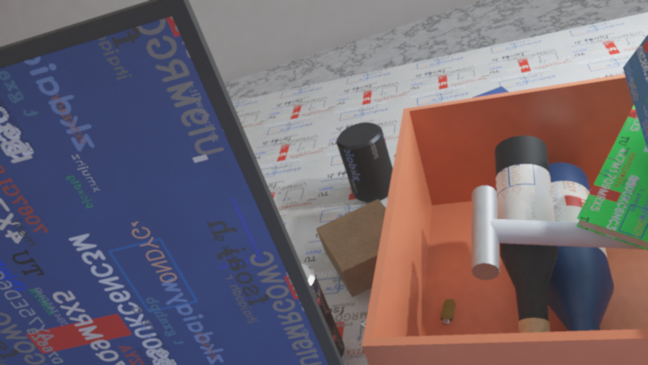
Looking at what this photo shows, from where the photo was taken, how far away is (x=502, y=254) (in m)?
0.648

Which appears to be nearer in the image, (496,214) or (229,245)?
(229,245)

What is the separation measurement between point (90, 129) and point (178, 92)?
5.8cm

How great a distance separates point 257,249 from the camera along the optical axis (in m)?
0.394

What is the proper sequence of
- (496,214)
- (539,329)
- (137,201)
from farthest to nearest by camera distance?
(496,214)
(539,329)
(137,201)

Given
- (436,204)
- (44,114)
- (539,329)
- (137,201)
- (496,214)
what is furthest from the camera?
(436,204)

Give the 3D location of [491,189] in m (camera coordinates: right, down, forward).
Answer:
(0.184, 0.008, 0.657)

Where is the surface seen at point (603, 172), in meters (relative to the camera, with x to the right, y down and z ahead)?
(0.286, -0.010, 0.612)

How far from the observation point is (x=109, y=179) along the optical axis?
1.186ft

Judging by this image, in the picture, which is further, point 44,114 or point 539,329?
point 539,329

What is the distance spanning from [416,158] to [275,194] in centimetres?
32.1

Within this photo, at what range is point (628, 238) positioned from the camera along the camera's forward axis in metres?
0.570

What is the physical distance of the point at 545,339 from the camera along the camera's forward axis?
0.467m

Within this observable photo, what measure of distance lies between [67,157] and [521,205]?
1.552 feet

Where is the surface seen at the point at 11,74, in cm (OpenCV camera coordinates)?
(-16.8, -5.8, 32.3)

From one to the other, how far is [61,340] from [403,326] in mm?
338

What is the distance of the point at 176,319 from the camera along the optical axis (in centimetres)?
43.1

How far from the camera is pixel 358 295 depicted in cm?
80.3

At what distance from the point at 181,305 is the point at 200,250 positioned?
0.055 meters

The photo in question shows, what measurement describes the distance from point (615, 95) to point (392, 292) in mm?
392

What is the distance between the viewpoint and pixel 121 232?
15.17 inches

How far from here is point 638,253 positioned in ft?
2.361

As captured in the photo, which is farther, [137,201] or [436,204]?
[436,204]
